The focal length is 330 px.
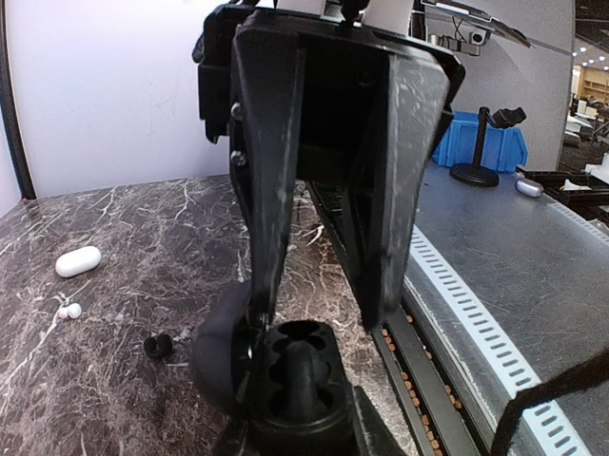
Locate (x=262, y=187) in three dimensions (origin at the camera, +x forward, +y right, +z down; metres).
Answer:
(0.073, -0.008, -0.009)

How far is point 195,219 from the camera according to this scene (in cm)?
48.9

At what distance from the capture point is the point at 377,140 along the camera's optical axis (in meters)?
0.094

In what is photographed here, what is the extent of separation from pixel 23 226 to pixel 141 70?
0.417m

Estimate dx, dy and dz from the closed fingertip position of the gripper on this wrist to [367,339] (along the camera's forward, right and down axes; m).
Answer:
(0.179, 0.060, 0.043)

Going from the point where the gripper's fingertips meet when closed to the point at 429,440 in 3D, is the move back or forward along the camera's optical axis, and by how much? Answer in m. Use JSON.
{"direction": "forward", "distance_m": 0.090}

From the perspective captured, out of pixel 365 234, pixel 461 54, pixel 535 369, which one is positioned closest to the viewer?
pixel 365 234

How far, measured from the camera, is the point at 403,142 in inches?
3.18

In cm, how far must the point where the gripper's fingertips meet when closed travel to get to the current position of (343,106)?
10.2

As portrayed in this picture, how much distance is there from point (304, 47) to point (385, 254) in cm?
7.0

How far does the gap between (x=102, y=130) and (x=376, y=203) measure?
0.781 meters

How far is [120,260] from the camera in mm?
388

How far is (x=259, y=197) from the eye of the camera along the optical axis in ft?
0.238

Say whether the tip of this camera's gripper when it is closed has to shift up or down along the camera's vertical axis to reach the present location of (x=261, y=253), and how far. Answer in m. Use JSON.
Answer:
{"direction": "up", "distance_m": 0.049}

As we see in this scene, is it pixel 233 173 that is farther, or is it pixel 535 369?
pixel 535 369

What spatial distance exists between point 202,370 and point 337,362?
1.54 inches

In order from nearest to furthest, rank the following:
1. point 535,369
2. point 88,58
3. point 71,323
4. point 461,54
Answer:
point 535,369
point 71,323
point 88,58
point 461,54

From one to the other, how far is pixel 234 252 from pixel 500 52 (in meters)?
1.033

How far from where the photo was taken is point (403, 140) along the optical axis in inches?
3.19

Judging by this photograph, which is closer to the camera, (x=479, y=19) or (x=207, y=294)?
(x=207, y=294)

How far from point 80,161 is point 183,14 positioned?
16.83 inches

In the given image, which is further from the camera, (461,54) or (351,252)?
(461,54)

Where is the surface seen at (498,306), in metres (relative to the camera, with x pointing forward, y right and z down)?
(0.288, 0.209, 0.080)

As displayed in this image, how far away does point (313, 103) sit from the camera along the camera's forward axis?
11.3 centimetres

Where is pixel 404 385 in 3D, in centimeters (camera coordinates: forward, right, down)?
(22.6, 8.5, 12.2)

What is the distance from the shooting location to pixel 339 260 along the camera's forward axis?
38.2 cm

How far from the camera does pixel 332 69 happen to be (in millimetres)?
101
